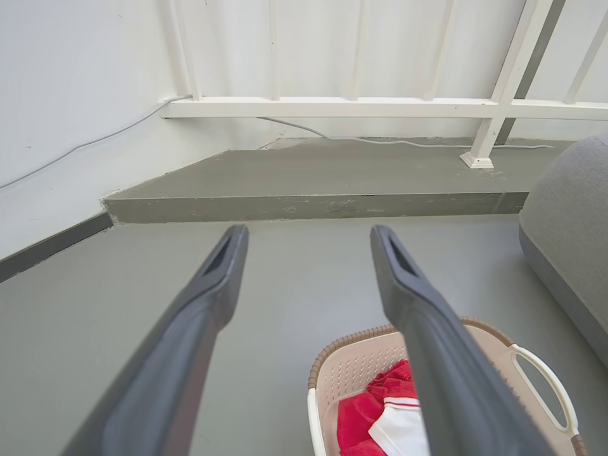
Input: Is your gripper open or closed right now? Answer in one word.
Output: Open
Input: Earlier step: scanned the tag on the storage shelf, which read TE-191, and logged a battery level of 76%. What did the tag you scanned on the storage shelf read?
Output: The tag on the storage shelf read TE-191.
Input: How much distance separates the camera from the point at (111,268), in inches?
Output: 25.4
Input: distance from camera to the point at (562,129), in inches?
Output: 40.6
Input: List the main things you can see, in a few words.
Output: Basket, red and white cloth, white railing, cable, grey upholstered object
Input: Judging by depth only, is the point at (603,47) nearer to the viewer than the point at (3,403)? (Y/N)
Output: N.
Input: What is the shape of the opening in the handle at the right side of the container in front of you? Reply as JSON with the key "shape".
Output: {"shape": "oval"}
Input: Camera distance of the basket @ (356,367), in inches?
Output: 17.2
